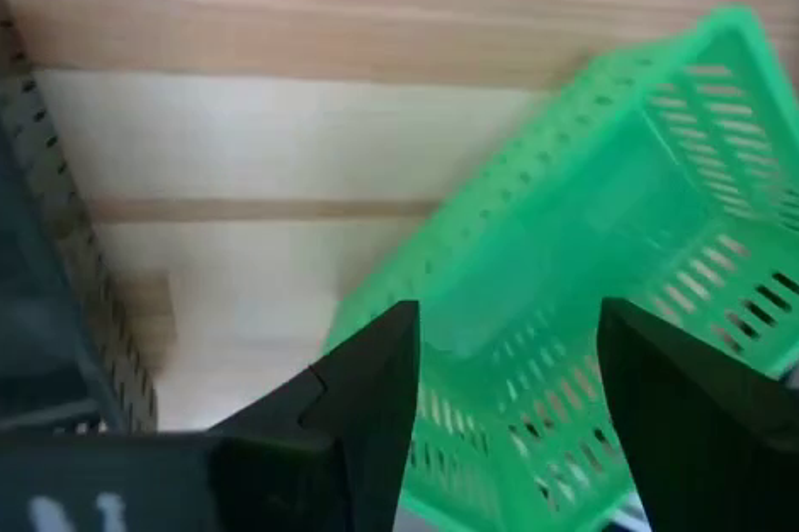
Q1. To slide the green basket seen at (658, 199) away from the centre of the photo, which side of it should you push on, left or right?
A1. left

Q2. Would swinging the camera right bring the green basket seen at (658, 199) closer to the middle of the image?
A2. yes

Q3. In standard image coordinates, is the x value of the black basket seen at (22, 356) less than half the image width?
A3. yes

